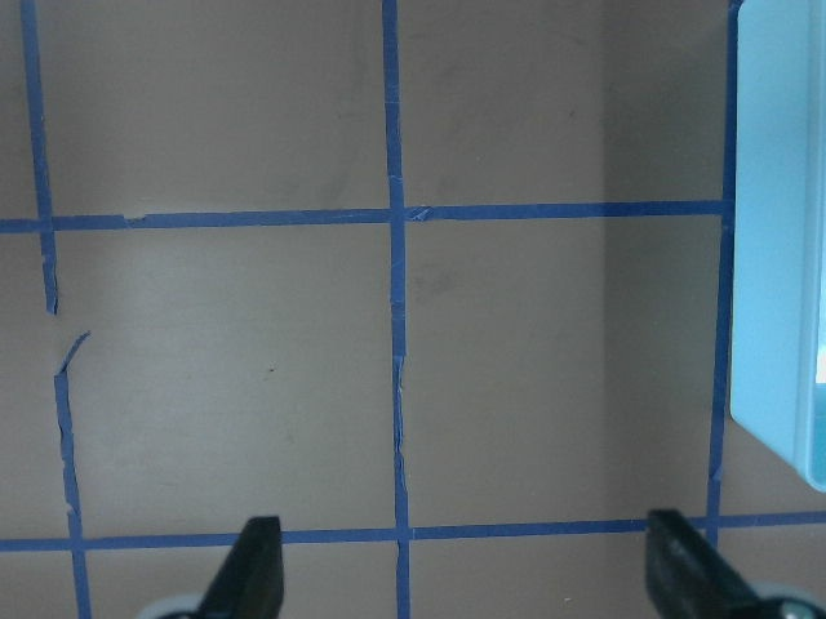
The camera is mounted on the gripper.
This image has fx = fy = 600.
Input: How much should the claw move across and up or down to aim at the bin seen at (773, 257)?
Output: right: 216 millimeters, up: 71 millimeters
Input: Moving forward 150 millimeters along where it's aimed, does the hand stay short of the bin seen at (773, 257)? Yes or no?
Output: yes
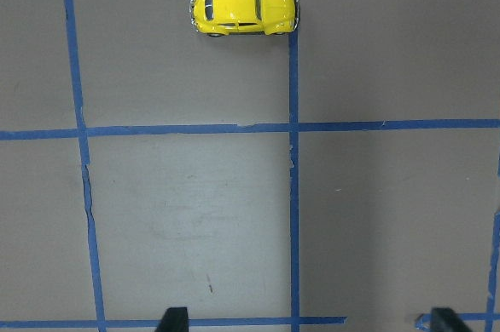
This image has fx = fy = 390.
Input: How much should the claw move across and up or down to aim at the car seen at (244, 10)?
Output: left: 44 millimeters, up: 198 millimeters
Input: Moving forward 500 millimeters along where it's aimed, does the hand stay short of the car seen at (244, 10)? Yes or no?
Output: no
